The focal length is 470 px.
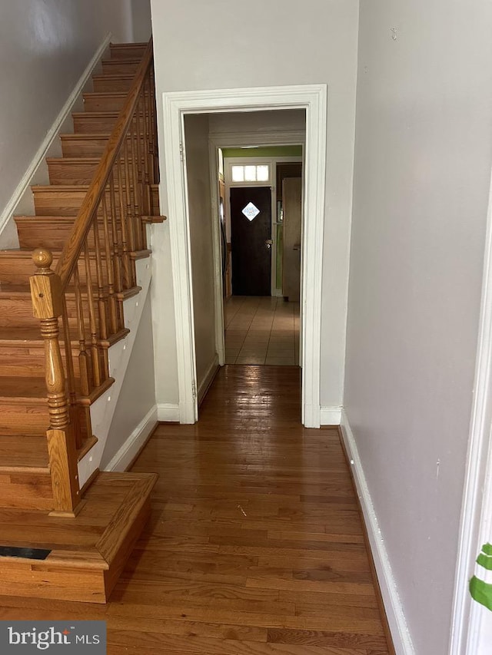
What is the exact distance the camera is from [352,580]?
1.83m

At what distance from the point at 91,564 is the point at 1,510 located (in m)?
0.56

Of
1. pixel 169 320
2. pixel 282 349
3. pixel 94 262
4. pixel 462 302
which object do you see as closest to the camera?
pixel 462 302

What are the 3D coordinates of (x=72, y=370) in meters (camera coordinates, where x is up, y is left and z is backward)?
(-0.18, 0.72, -1.95)

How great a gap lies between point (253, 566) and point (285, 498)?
0.50 m

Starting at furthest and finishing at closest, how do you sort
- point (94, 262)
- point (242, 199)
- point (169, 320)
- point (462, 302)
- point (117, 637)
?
point (242, 199) → point (169, 320) → point (94, 262) → point (117, 637) → point (462, 302)

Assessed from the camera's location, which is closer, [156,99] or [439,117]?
[439,117]

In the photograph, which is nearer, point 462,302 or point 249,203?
point 462,302

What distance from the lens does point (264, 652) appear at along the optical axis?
1521 mm

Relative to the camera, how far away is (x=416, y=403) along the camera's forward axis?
4.33ft

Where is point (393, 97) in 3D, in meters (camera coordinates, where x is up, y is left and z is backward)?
(0.84, -0.54, -1.71)

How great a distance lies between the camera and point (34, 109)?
3350 millimetres

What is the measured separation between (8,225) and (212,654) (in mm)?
2707

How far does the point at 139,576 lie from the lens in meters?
1.86

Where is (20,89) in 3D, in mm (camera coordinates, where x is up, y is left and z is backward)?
(1606, 1521, -3162)

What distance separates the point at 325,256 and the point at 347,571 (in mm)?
1775

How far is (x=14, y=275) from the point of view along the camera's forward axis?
2.81m

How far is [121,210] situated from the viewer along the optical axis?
248 cm

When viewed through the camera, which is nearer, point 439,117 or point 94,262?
point 439,117

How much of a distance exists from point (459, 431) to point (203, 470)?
1.88m

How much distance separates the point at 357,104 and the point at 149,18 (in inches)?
185

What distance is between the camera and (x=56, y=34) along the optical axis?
3.65 metres

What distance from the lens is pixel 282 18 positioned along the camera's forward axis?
8.75ft
